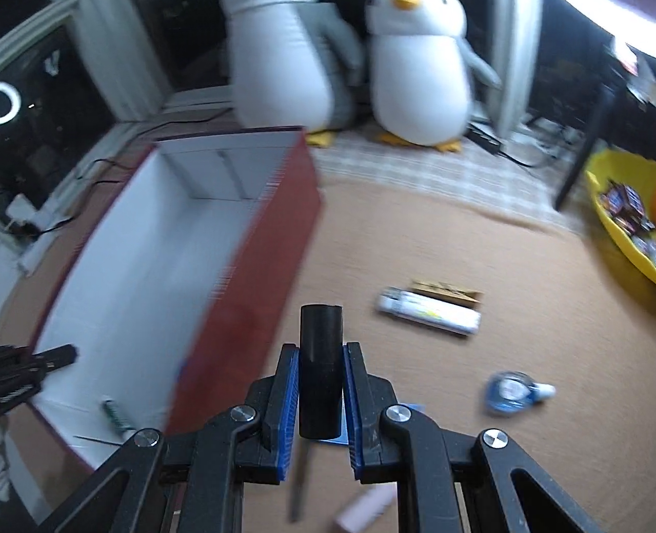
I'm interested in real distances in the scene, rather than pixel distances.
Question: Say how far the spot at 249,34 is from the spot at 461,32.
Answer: Estimated: 10 inches.

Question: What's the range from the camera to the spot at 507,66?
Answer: It's about 11 inches away.

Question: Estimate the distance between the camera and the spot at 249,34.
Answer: Roughly 12 inches.

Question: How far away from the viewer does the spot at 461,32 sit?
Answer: Around 10 inches.

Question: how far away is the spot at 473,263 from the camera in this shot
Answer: About 11 inches.

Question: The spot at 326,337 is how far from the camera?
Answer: Somewhere near 5 inches.

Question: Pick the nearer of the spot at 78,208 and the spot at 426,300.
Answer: The spot at 426,300.

